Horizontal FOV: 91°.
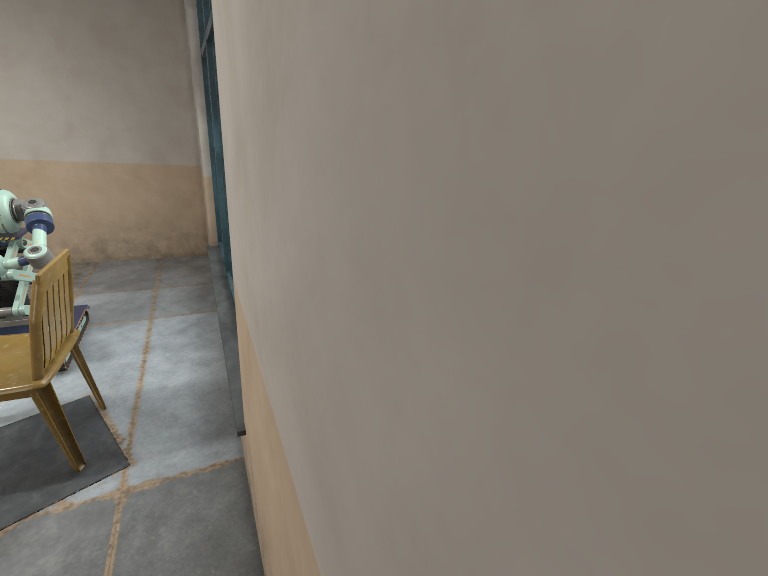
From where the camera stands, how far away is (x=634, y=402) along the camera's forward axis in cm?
8.4

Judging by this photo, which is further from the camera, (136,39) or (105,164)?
(105,164)

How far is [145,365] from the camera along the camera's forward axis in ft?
7.136

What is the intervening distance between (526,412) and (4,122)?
170.46 inches

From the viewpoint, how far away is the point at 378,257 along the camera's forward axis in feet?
0.648

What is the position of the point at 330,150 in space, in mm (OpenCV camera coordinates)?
(-35, -90, 248)

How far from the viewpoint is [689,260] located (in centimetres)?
7.2

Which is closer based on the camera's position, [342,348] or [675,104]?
[675,104]

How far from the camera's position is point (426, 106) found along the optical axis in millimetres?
145

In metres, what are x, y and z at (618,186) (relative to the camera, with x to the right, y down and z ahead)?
(0.051, -0.022, 0.082)

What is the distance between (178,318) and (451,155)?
9.782ft

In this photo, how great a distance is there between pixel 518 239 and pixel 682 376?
0.051 m

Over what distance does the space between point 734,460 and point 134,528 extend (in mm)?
1765

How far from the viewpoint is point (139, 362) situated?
2.196 meters

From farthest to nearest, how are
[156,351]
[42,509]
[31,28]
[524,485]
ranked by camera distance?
[31,28] > [156,351] > [42,509] > [524,485]

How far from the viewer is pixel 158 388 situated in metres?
2.004

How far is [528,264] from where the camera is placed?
0.107 meters

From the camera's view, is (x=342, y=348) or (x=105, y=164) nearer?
(x=342, y=348)

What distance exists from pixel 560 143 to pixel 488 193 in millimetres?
28

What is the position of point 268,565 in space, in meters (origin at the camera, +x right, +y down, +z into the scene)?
(-0.318, 0.765, 1.043)

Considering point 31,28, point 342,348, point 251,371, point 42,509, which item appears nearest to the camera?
point 342,348

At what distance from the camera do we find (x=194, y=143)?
11.606ft

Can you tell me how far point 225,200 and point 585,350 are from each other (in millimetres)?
2531
